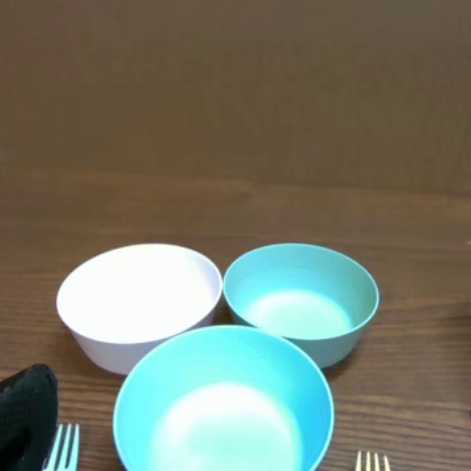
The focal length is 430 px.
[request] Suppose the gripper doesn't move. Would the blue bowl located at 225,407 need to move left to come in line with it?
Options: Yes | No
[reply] No
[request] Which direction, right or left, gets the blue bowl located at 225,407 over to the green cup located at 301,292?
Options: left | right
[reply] right
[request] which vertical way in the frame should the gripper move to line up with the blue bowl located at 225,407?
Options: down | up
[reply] down
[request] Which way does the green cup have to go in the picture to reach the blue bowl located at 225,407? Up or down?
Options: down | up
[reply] down
